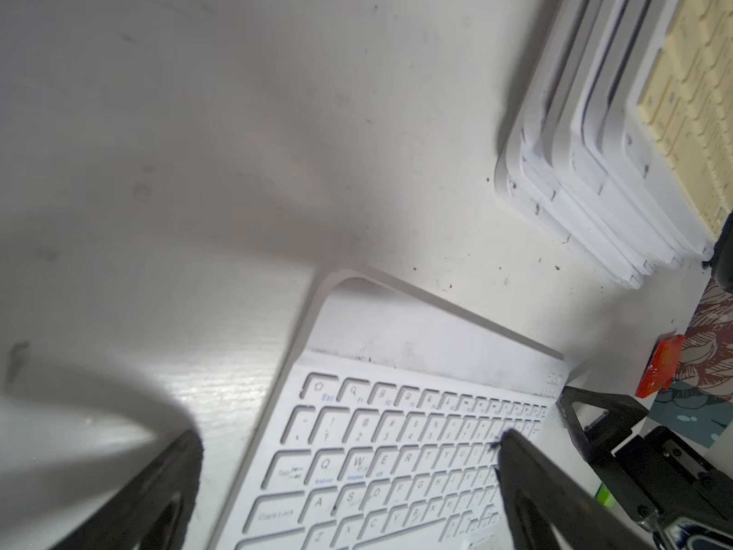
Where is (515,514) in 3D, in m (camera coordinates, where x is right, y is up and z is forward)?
(0.041, -0.062, 0.090)

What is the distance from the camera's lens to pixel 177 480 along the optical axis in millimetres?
79

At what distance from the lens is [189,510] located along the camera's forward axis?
8.6 cm

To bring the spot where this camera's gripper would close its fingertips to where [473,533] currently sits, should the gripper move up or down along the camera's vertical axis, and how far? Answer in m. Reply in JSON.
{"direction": "down", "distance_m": 0.139}

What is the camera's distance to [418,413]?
0.156 meters

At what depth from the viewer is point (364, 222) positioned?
108 millimetres

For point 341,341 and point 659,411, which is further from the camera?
point 659,411

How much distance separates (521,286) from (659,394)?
0.690 m

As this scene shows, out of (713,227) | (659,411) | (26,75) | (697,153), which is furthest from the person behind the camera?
(659,411)

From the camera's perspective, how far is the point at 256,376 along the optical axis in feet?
0.328

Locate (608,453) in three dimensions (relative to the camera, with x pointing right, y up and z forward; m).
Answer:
(0.213, -0.147, 0.290)

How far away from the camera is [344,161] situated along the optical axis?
0.096 metres

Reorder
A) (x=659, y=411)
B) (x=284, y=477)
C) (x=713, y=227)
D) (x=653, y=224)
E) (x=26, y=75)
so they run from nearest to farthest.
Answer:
1. (x=26, y=75)
2. (x=284, y=477)
3. (x=653, y=224)
4. (x=713, y=227)
5. (x=659, y=411)

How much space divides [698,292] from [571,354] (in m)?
0.452

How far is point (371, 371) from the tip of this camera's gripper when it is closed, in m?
0.036

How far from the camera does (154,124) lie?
0.216ft

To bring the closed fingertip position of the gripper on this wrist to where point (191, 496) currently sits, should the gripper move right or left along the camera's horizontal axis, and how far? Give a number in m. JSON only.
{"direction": "left", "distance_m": 0.045}

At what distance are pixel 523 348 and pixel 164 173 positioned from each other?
0.216 metres

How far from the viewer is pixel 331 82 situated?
87 millimetres

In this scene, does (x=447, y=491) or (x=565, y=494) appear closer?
(x=565, y=494)

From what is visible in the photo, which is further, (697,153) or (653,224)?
(653,224)

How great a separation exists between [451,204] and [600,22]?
0.072m

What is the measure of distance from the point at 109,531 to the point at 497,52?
6.79 inches

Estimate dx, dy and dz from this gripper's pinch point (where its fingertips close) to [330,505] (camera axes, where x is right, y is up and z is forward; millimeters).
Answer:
(-10, -46, 41)

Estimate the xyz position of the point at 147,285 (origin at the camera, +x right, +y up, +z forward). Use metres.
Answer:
(-0.055, -0.002, 0.074)

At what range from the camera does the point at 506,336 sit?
0.630 ft

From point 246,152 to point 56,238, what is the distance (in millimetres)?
45
